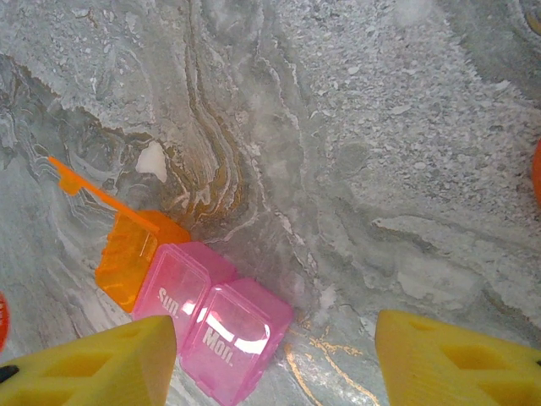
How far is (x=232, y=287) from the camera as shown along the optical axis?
4.74 inches

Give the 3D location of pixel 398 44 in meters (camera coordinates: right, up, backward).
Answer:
(0.044, 0.055, -0.114)

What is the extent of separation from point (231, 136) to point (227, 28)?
0.048 m

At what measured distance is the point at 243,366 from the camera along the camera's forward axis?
0.375 ft

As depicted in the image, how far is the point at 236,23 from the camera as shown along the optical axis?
14.3cm

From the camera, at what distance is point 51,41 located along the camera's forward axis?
200 mm

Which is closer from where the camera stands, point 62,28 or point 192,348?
point 192,348

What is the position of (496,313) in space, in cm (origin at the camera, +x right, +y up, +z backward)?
(6.9, -3.4, -10.1)

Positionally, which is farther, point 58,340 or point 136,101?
point 58,340

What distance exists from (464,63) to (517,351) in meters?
0.085

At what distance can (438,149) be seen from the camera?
10.8 cm

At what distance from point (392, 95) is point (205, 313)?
10.2cm

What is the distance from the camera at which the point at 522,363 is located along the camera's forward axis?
6.2cm

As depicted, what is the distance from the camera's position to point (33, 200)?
0.680ft

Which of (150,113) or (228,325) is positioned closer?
(228,325)

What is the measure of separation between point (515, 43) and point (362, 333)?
0.347 ft

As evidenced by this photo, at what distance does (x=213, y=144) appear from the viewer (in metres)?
0.147
